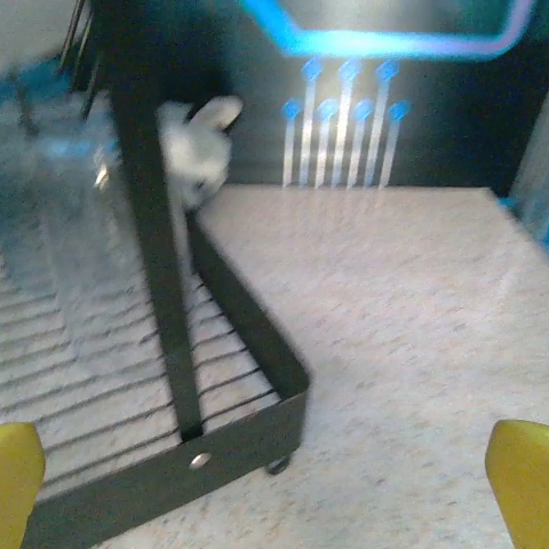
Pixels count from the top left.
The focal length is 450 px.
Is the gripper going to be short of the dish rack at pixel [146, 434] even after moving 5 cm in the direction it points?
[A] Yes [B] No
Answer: [A]
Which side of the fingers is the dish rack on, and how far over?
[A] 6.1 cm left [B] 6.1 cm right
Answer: [A]
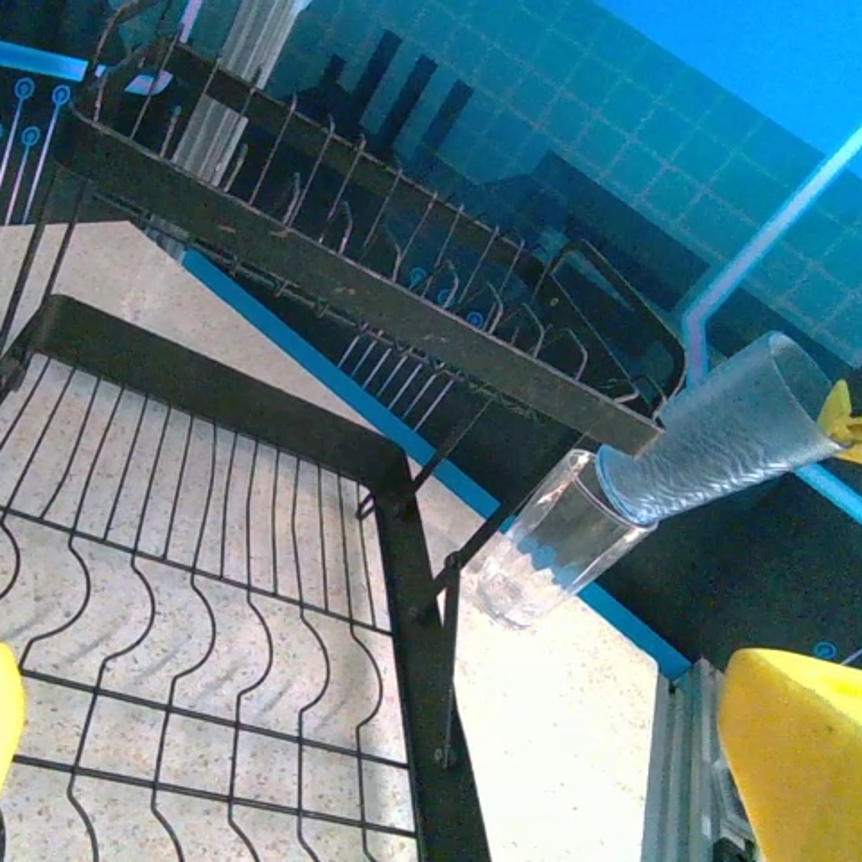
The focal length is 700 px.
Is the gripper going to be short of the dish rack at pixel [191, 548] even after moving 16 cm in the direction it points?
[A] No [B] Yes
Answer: [B]
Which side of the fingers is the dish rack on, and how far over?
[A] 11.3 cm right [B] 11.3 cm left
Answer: [B]
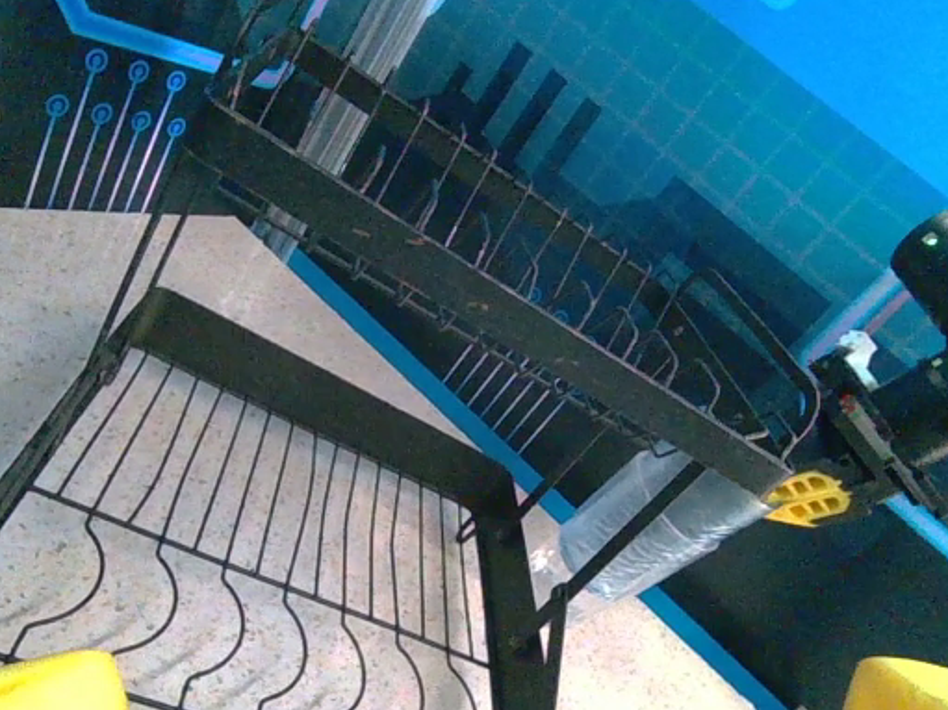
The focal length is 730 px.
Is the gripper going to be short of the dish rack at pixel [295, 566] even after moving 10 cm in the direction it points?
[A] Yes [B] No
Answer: [A]
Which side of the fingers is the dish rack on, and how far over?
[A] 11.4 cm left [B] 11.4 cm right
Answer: [A]
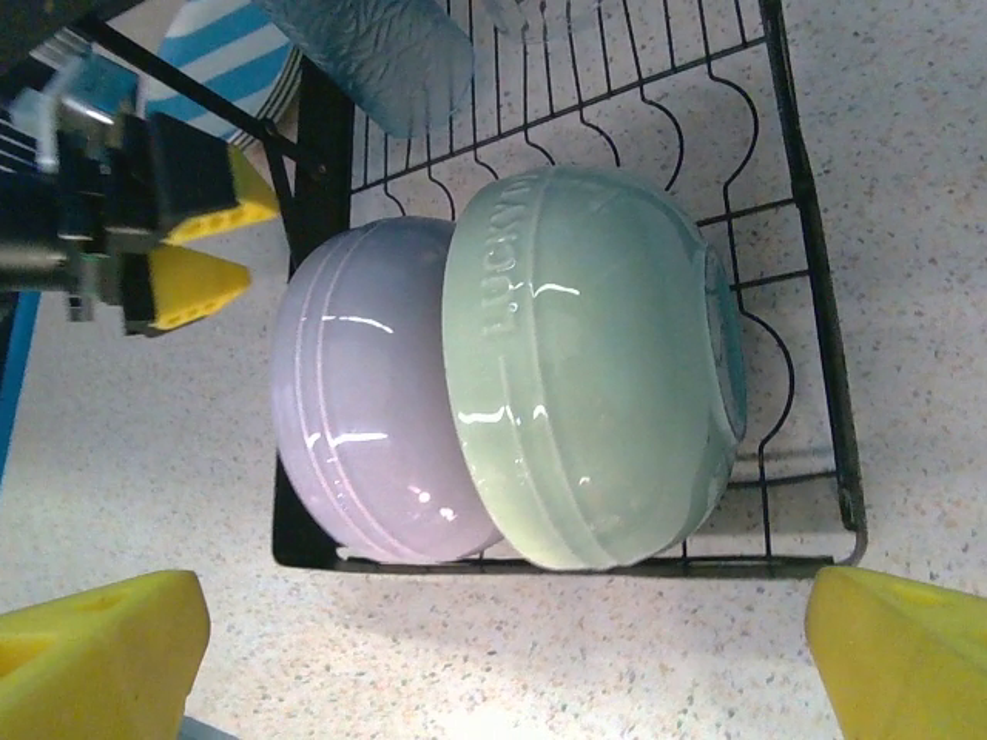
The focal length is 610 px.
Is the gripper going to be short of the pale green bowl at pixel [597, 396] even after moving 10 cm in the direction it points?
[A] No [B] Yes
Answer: [A]
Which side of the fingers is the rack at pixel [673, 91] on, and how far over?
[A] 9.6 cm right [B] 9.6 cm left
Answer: [A]
